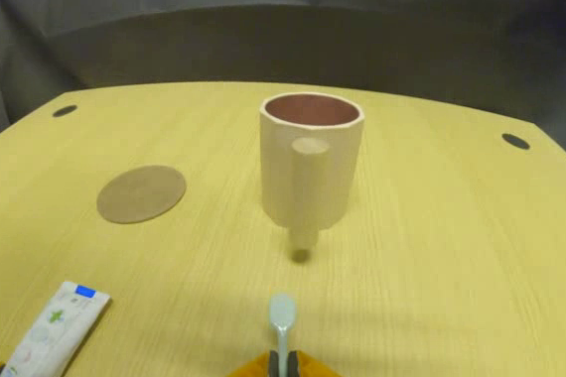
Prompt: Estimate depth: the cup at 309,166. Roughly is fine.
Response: about 18 cm

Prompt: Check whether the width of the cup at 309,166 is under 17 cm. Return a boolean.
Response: true

